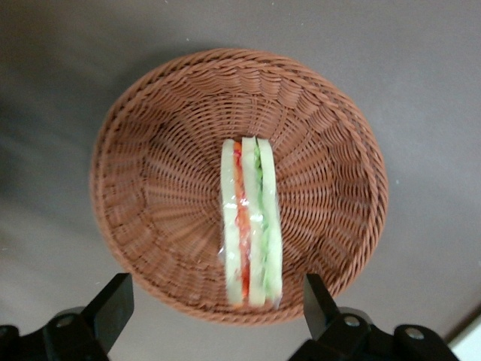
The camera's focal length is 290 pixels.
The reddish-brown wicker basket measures 28.9 cm across.
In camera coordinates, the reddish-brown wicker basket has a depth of 33.3 cm.
